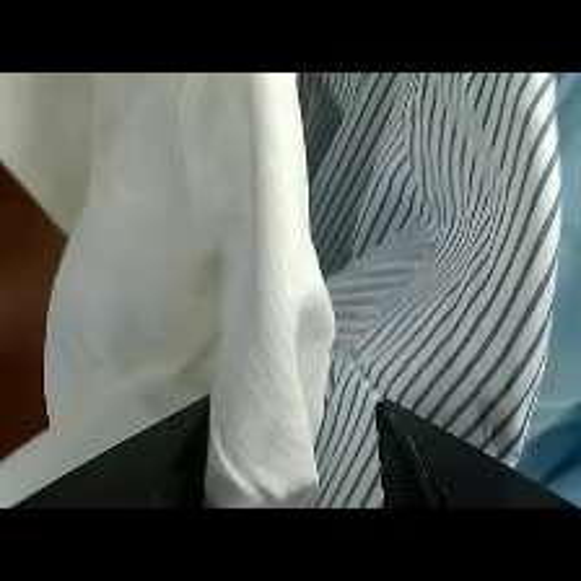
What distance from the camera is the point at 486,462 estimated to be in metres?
0.124

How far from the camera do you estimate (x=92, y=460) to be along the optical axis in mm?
125

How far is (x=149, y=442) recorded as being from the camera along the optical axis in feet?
0.443
